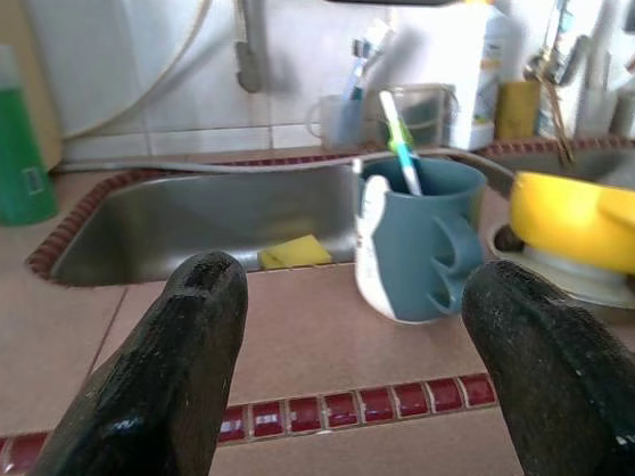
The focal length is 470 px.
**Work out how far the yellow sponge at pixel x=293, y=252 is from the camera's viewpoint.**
68.6 cm.

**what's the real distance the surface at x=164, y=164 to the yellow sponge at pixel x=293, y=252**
Best guess: 22.2 cm.

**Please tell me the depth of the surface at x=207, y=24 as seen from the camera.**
Approximately 65.9 cm.

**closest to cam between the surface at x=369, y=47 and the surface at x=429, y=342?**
That would be the surface at x=429, y=342.

